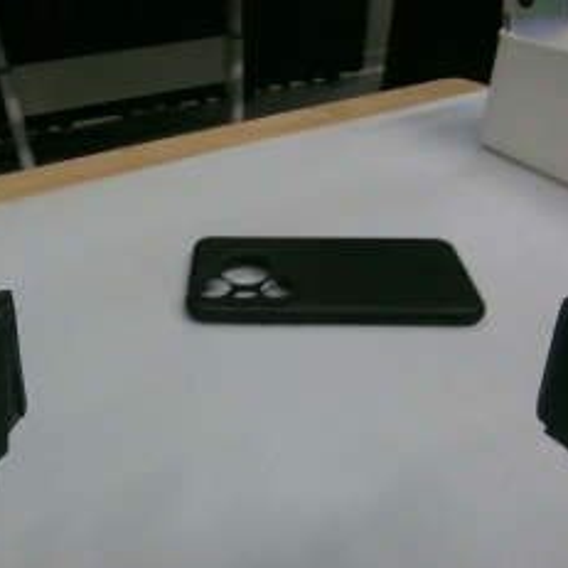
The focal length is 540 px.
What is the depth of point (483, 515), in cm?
20.3
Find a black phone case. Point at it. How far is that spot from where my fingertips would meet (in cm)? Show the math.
Where the fingertips would meet: at (276, 331), depth ≈ 11.4 cm
Black phone case: at (264, 279), depth ≈ 30.3 cm
Ahead = object depth − fingertip depth = 30.3 − 11.4 = 18.9 cm
Right of the fingertips ≈ 0.9 cm
Down from the fingertips ≈ -1.7 cm
Total distance = √(ahead² + right² + down²) = √(18.9² + 0.9² + (-1.7)²) = 19.0 cm
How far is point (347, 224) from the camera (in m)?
0.37
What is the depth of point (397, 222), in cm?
37.7
